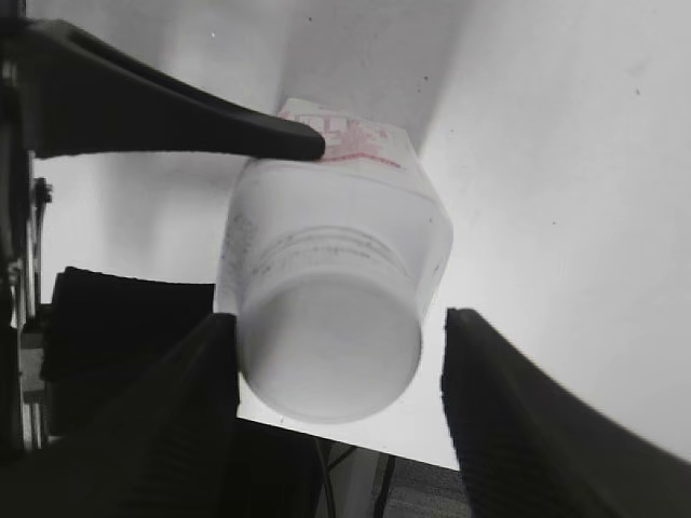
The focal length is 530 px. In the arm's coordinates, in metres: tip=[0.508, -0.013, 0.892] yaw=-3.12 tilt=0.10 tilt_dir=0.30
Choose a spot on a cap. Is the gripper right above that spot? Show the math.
Cap: at (330, 346)
Where the gripper would land: (342, 350)
Error right in the image ≈ -0.002 m
Error up in the image ≈ 0.009 m
Image right, in the arm's axes = (cos(yaw), sin(yaw)) = (cos(-3.12), sin(-3.12)) = (-1.000, -0.022)
Image up, in the arm's axes = (-sin(yaw), cos(yaw)) = (0.022, -1.000)
Move = error right × image right + error up × image up = -0.002 × (-1.000, -0.022) + 0.009 × (0.022, -1.000) = (0.002, -0.009) m
Target = tip + move = (0.508, -0.013) + (0.002, -0.009) = (0.510, -0.022) m
Distance to move = √(0.002² + (-0.009)²) = 0.009 m
Lined up (within 0.02 m)? 0.009 < 0.02, so yes
